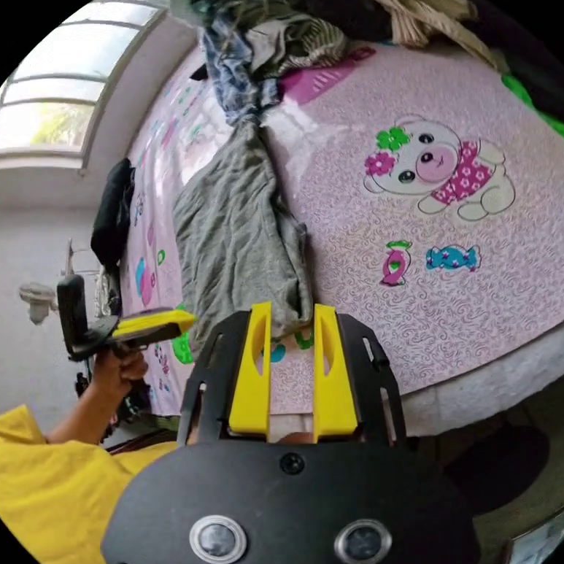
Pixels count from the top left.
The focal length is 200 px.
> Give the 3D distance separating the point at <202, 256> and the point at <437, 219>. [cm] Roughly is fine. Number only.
32
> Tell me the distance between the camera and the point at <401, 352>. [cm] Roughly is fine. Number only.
16
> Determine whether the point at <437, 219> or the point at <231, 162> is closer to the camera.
point at <437, 219>
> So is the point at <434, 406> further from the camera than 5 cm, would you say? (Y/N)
Y.
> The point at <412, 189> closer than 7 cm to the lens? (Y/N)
N.
